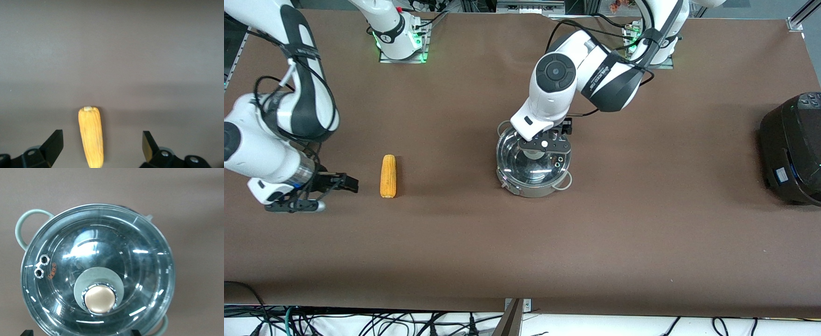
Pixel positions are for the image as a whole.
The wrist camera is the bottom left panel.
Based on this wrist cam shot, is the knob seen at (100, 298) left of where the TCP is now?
No
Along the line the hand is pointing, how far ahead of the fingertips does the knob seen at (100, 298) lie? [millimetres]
37 mm
